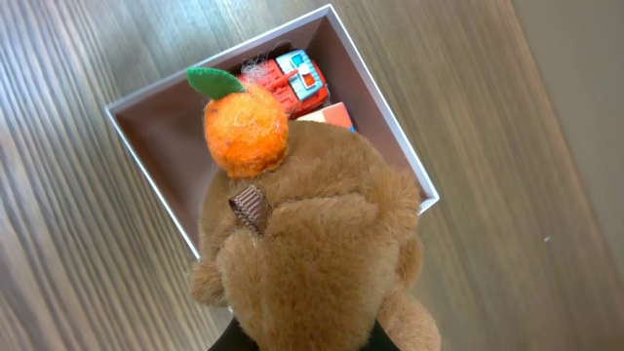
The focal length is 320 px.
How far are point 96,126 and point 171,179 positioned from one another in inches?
3.27

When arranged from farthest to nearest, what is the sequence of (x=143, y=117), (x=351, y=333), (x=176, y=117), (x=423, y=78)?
(x=423, y=78), (x=176, y=117), (x=143, y=117), (x=351, y=333)

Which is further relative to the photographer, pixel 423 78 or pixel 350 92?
pixel 423 78

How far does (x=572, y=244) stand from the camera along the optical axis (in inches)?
17.35

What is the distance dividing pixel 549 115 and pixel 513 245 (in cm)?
19.4

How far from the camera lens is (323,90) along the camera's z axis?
0.288m

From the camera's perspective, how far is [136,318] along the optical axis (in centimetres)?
28.4

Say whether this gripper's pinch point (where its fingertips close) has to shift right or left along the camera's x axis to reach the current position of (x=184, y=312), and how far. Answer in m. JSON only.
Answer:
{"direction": "left", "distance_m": 0.117}

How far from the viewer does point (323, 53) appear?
0.295m

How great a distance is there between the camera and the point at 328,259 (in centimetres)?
7.0

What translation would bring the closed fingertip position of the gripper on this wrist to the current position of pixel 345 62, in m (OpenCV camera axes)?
(0.032, -0.133, 0.184)

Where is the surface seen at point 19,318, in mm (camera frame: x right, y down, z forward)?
(-241, 120, 262)

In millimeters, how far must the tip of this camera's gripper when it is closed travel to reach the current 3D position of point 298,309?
28

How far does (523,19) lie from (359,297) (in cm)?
52.2

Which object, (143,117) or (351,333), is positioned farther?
(143,117)

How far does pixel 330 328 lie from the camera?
0.066m

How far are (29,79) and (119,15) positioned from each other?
9.6 cm

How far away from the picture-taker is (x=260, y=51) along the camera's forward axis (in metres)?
0.254

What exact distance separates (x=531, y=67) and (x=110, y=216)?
1.804ft

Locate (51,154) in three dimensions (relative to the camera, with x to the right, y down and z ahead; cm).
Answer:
(-22.6, -1.7, 27.4)

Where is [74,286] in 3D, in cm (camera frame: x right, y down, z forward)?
(-20.5, 9.8, 27.3)

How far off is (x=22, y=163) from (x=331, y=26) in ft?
0.946

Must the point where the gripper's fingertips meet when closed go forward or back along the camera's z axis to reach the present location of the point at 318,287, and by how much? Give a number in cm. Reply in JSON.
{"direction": "back", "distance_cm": 2.6}

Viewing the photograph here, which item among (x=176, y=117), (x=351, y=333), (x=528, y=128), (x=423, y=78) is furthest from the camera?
(x=528, y=128)

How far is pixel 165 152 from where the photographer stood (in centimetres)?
29.2

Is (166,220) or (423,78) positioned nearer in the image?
(166,220)

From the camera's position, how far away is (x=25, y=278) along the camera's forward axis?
0.264 metres
